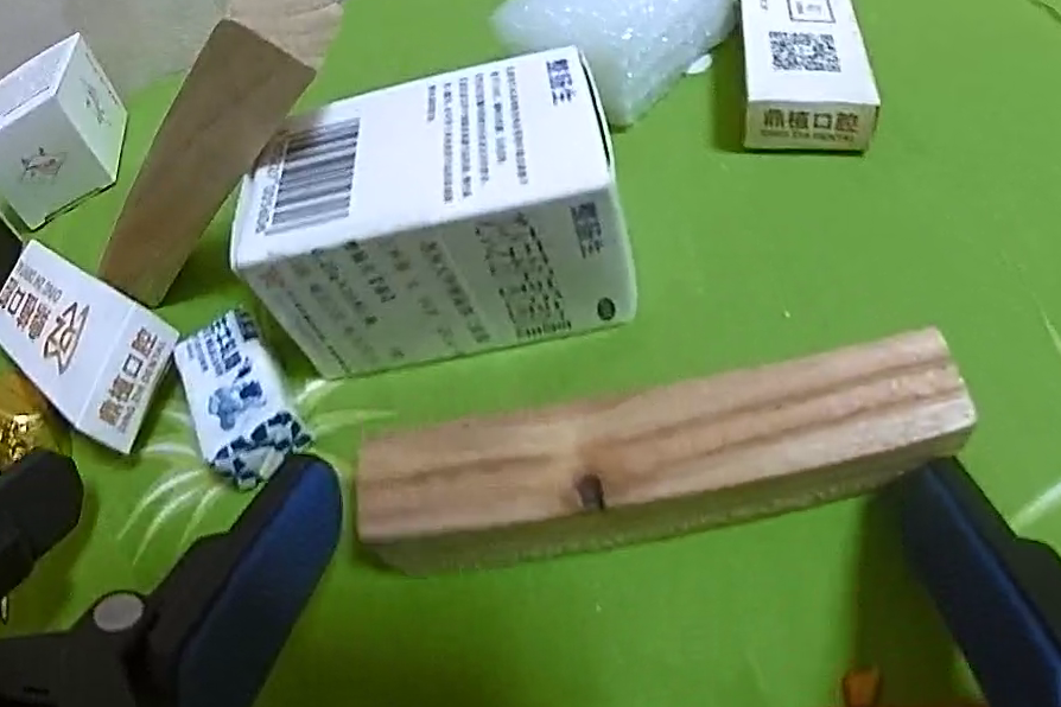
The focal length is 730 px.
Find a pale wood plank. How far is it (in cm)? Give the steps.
Position in the image: (671, 460)
Opposite edges: (650, 388), (677, 533)
Span in pixels = sqrt((677 - 650)^2 + (533 - 388)^2) = 147 px
Physical span: about 2.3 cm
Distance from the camera = focal length * physical span / span in pixels = 730 * 2.3 / 147 = 11.4 cm
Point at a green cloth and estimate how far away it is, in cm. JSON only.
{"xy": [1024, 261], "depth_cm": 14.1}
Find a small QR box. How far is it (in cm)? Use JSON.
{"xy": [806, 58], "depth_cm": 16.4}
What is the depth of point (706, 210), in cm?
15.9
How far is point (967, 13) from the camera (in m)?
0.198
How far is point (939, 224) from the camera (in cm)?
15.0
